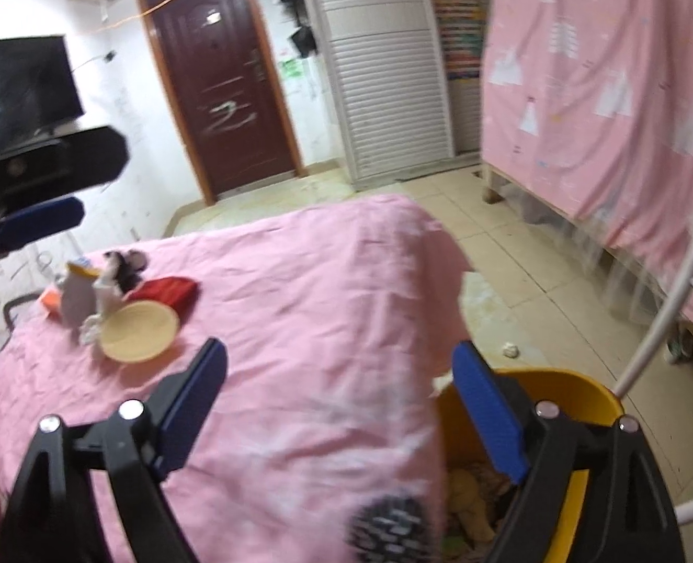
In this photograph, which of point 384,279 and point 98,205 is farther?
point 98,205

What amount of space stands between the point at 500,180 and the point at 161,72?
2.492 meters

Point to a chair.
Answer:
(674,297)

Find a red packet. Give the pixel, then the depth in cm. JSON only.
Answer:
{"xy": [166, 290], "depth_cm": 26.3}

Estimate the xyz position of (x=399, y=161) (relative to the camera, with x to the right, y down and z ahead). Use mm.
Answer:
(362, -798, 2040)

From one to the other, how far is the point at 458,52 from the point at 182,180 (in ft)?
7.727

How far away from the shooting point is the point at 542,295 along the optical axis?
1.109m

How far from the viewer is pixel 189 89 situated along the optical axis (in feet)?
6.441

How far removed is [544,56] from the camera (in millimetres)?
886

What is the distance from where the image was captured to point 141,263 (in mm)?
291

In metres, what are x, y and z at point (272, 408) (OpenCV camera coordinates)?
(-0.040, 0.069, 0.161)

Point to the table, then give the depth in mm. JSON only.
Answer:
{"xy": [313, 297], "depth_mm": 235}

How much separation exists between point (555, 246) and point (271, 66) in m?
2.221

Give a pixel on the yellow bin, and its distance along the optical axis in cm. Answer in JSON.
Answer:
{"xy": [579, 393], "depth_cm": 24.3}

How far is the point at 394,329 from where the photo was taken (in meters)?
0.197

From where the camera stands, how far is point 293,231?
1.037 feet

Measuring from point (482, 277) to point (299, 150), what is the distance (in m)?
1.825

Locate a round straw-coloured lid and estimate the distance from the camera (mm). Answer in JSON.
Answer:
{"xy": [139, 331], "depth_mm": 220}

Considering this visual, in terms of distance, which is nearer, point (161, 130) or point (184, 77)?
point (184, 77)

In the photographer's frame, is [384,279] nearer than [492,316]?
Yes

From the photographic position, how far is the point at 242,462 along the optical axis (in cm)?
13.9

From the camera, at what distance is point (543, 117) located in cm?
102.6
